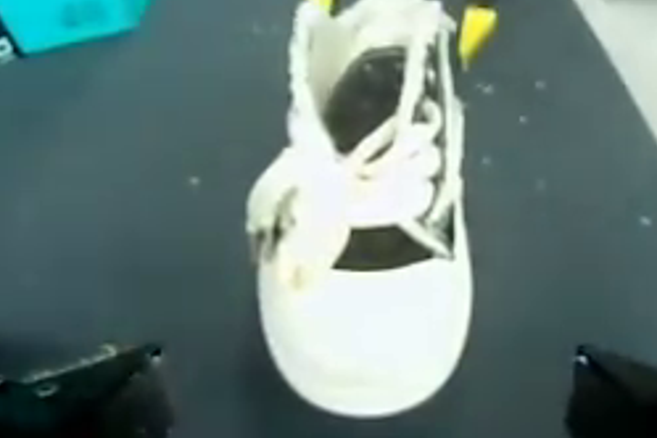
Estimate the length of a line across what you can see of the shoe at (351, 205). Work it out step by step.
Physical size ≈ 9.1 cm
Edge pixels: (248, 211), (461, 200)
Apparent size = √((461 − 248)² + (211 − 200)²) = 213 px
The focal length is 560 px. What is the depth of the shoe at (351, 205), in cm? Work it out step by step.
Distance from the camera = focal length × physical size / apparent size = 560 × 9.1 / 213 = 23.9 cm
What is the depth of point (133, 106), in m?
0.385
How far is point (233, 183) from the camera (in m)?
0.328
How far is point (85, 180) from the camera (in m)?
0.339
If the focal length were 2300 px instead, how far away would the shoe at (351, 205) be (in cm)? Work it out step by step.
Distance from the camera = focal length × physical size / apparent size = 2300 × 9.1 / 213 = 98.3 cm
